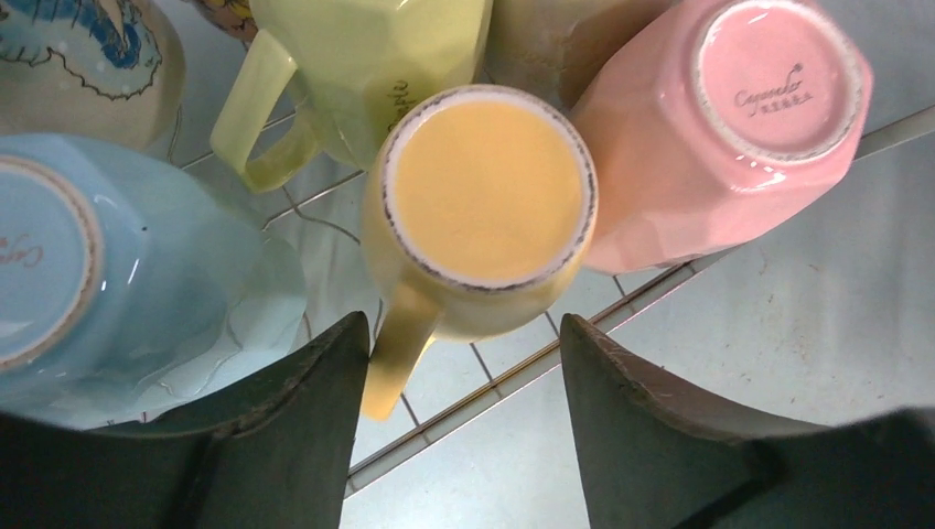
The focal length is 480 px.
- If the photo were read like a map with north at the top, which of the pink mug seen at [719, 115] or the light blue cup would be further north?
- The pink mug
- Scanning the photo from its left edge to its right, does the centre come before or after the light blue cup?
- After
- Placing cropped thumbnails of the yellow mug seen at [479, 209] and the light blue cup side by side in their original left-to-right order, which would be at the left end, the light blue cup or the yellow mug seen at [479, 209]?
- The light blue cup
- If the pink mug seen at [719, 115] is the target, which direction of camera turn would worsen the aim, left or right?
- Left
- Along the image's horizontal, which way should someone push the pink mug seen at [719, 115] to move it toward the yellow mug seen at [479, 209], left or right?
- Left
